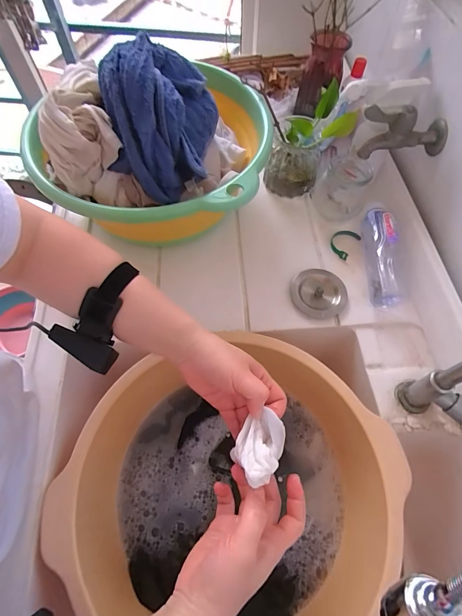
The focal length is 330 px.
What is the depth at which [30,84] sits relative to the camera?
118.6 cm

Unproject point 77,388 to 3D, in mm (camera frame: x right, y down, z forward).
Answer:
(-208, 110, 443)

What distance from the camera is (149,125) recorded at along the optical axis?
0.380 meters

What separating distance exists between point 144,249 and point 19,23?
0.982m

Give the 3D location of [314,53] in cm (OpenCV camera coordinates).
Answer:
(15.9, -48.1, 62.0)

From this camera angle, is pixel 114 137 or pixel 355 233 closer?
pixel 114 137

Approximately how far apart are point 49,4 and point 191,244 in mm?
1143

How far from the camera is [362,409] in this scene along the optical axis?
41.4cm

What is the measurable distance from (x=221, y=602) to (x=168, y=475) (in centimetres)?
24.7

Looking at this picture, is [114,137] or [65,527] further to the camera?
[114,137]

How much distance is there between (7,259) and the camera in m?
0.306

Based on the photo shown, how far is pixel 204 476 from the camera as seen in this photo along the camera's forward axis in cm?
47.9

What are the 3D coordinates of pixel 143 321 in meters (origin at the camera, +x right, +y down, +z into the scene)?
(-0.091, 0.014, 0.342)

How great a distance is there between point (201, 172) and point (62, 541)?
44.0 cm

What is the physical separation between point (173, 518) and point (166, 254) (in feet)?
1.305

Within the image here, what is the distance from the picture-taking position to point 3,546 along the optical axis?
0.330m

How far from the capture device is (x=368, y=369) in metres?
0.469

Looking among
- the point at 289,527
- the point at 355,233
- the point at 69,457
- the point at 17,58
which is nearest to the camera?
the point at 289,527

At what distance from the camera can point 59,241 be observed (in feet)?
1.088

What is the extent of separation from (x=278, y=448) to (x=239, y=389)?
7.2 centimetres

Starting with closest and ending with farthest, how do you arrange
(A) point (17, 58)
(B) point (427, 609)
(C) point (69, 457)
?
(B) point (427, 609)
(C) point (69, 457)
(A) point (17, 58)

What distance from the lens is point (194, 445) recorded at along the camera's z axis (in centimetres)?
50.1

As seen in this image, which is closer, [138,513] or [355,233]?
[138,513]
